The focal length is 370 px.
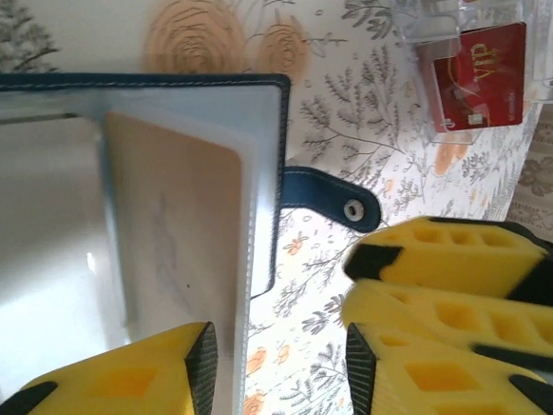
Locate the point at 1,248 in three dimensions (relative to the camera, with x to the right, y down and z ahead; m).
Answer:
(-0.071, 0.011, 0.095)

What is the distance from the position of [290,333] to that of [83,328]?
137 mm

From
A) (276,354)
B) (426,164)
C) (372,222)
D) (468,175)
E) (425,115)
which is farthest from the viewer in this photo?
(468,175)

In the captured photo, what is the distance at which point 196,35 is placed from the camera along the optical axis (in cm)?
12.2

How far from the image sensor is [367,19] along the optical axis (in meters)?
0.184

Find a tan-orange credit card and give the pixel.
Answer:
[181,203]

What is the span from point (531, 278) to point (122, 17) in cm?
15.4

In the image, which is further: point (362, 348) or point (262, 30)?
point (262, 30)

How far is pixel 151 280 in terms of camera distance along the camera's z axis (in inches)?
4.58

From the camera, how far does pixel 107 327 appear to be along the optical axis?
0.124 metres

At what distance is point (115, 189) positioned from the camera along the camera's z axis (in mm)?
112

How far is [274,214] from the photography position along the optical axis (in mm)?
174

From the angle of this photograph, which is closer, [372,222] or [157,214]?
[157,214]

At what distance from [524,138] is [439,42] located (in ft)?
1.336

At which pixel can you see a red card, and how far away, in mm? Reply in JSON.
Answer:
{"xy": [475, 88], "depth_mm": 237}

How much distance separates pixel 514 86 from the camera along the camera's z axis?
230mm

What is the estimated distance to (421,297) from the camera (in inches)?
4.09

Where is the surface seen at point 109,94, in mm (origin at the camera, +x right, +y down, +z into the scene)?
(-47, -31, 102)

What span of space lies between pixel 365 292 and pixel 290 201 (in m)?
0.077
